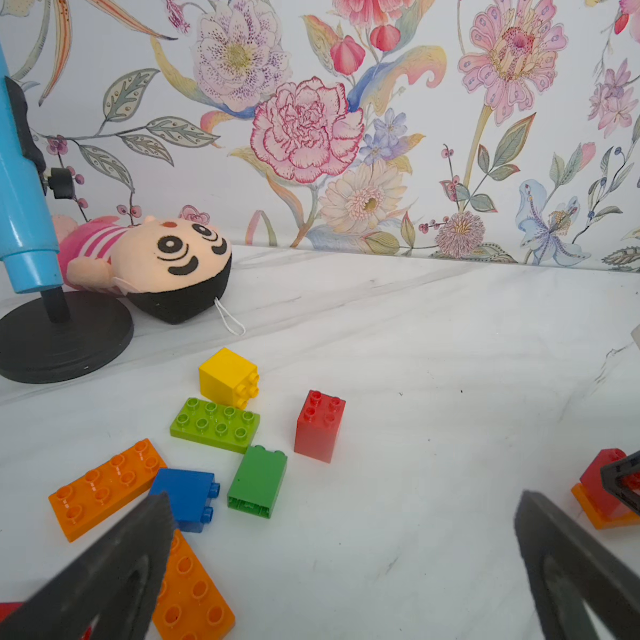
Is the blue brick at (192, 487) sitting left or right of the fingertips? Left.
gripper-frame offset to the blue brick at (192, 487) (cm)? Measured from the fingertips in the tool frame, the blue brick at (192, 487) lies 10.4 cm left, 12.1 cm down and 10.4 cm forward.
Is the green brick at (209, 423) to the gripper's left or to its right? Left, I think.
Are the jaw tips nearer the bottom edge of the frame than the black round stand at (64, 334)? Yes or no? Yes.
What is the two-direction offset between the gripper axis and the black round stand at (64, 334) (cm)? The alignment correction needed for the black round stand at (64, 334) in the tool frame is 25.5 cm left and 7.6 cm down.
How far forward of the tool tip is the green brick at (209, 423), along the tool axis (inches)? 6.2 in ahead.
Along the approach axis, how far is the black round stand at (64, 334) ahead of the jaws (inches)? Approx. 8.6 in.
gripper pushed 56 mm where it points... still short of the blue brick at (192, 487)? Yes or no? yes
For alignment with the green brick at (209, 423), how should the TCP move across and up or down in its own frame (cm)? To center the green brick at (209, 423) on the tool axis, the gripper moves 11.0 cm left and 11.8 cm down.
